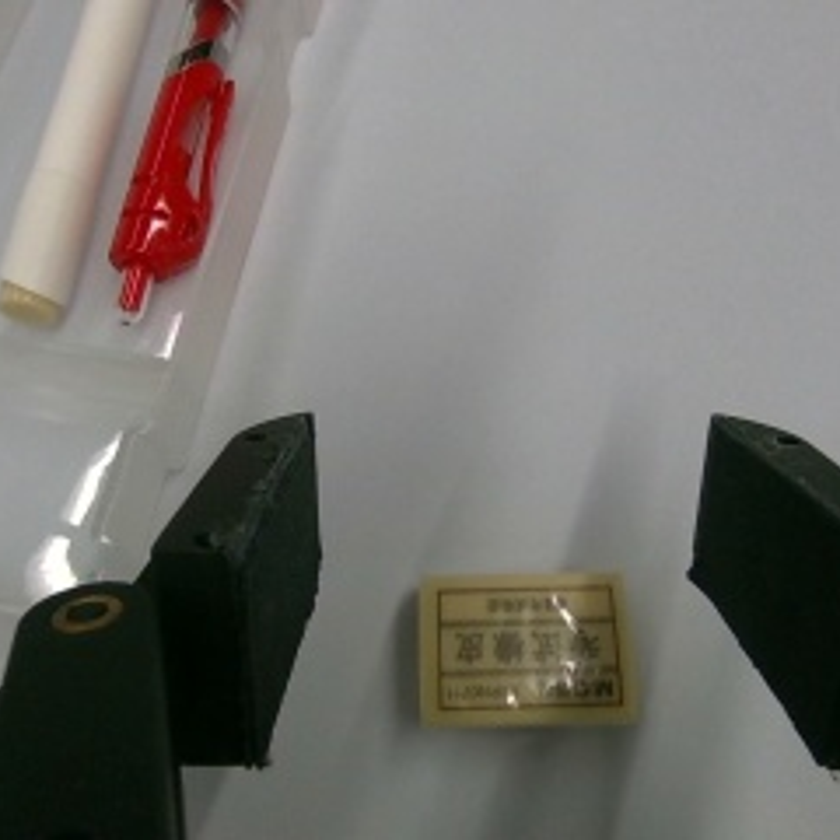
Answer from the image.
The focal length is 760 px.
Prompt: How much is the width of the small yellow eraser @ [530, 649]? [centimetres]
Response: Best guess: 3.0 cm.

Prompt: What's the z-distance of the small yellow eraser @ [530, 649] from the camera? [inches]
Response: 4.6 in from the camera.

